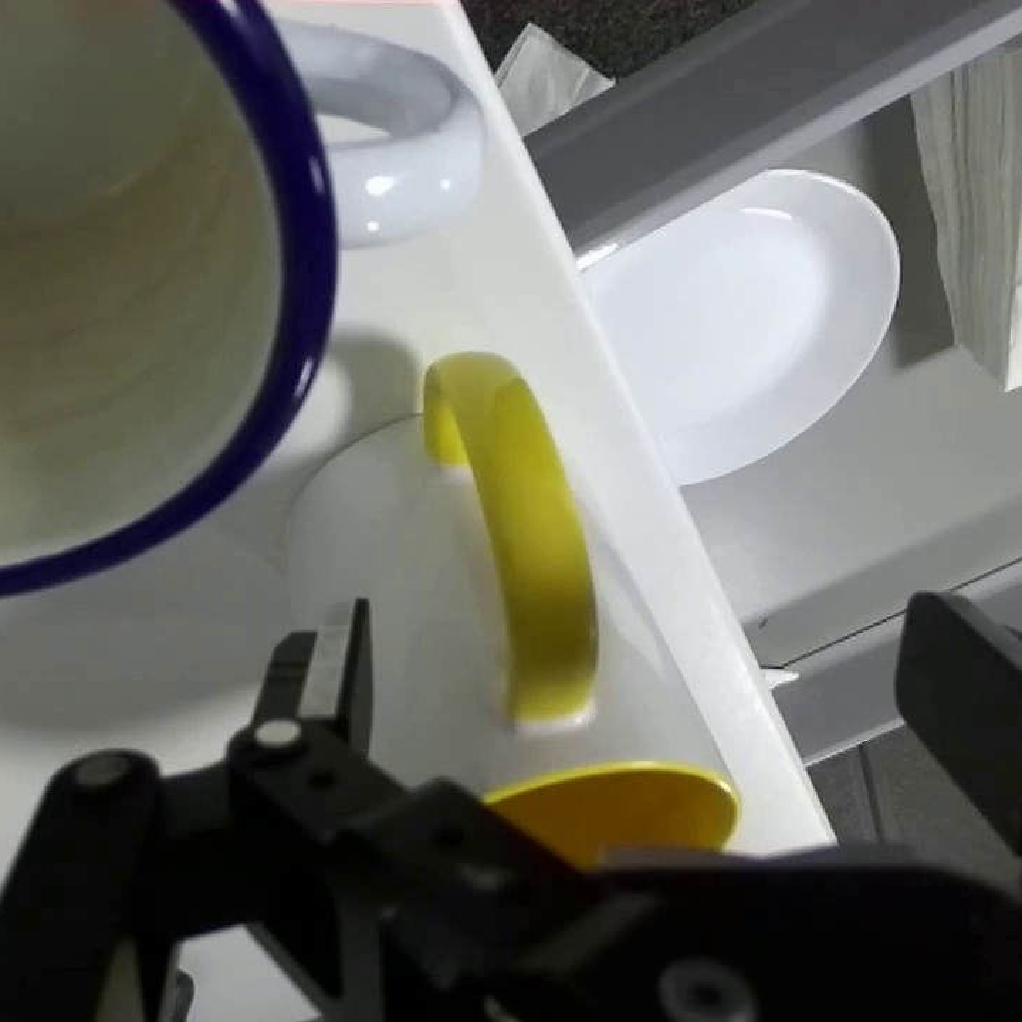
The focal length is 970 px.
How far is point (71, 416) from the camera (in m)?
0.142
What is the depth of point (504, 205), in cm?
19.4
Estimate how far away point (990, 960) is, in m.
0.074
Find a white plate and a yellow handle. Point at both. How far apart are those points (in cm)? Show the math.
White plate: pixel (750, 295), depth ≈ 48.1 cm
Yellow handle: pixel (484, 420), depth ≈ 16.9 cm
Gap in the image plane ≈ 17.3 cm
Depth gap = 48.1 - 16.9 = 31.2 cm
Total distance = √(gap in the image plane² + depth gap²) = √(17.3² + 31.2²) = 35.7 cm
